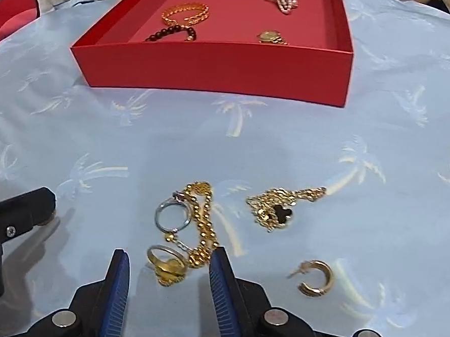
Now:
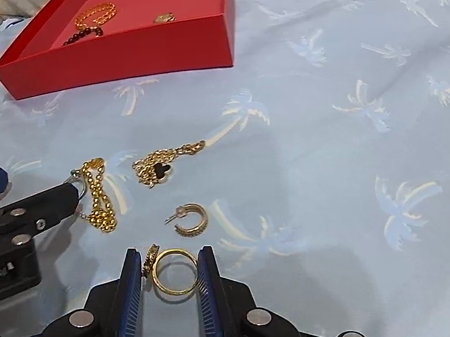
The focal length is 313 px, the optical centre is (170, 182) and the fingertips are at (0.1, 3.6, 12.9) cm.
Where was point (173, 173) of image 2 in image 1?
[293, 219]
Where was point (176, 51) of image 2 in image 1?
[287, 77]
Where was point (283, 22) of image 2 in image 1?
[385, 69]
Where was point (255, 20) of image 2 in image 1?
[359, 60]
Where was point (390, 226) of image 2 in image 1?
out of view
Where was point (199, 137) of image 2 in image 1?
[318, 183]
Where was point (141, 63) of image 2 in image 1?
[243, 80]
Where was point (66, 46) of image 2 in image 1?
[156, 42]
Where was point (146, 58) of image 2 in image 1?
[250, 77]
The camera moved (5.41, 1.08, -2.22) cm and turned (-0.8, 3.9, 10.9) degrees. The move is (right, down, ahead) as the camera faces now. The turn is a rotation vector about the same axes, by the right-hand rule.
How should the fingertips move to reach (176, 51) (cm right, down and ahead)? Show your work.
Same point in image 1: (287, 77)
Lens distortion: too large to triangulate
Depth by eye: about 23.4 cm
Right of the camera: about 0.5 cm
Down from the camera: about -10.5 cm
From the fingertips = (right, down, depth) - fingertips = (0.5, -10.5, 23.4) - (0.1, 3.6, 12.9) = (0.4, -14.1, 10.5) cm
If I closed now, would that point be between the fingertips? no
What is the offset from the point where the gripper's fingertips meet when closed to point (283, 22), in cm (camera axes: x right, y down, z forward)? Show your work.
Same point in image 1: (385, 69)
Lens distortion: too large to triangulate
Depth by eye: about 26.4 cm
Right of the camera: about 11.1 cm
Down from the camera: about -15.6 cm
From the fingertips = (right, down, depth) - fingertips = (11.1, -15.6, 26.4) - (0.1, 3.6, 12.9) = (11.0, -19.2, 13.5) cm
If I closed now, would that point be between the fingertips? no
